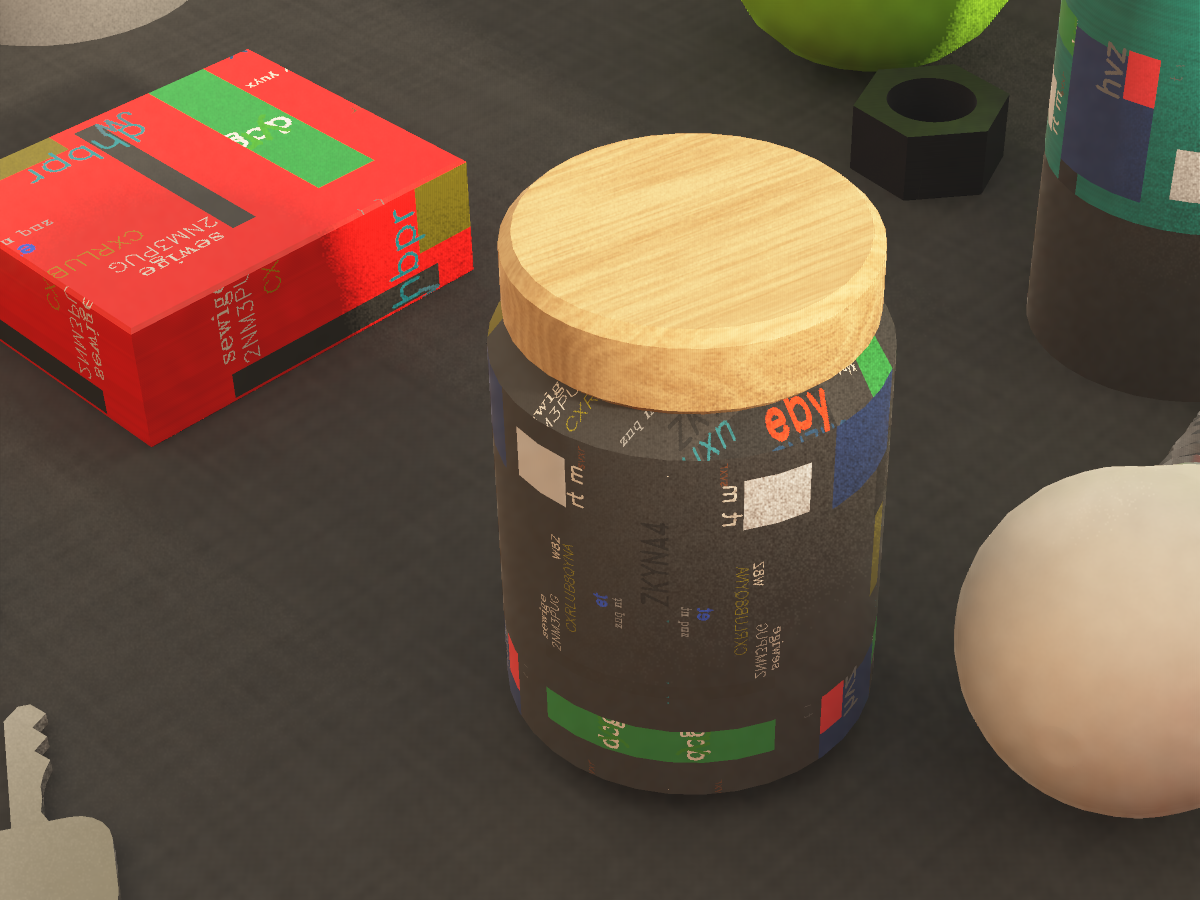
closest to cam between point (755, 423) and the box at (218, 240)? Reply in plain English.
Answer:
Point (755, 423), I think.
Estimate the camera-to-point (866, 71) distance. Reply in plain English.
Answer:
Roughly 555 millimeters from the viewpoint.
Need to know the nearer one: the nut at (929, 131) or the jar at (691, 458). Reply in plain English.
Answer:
That's the jar.
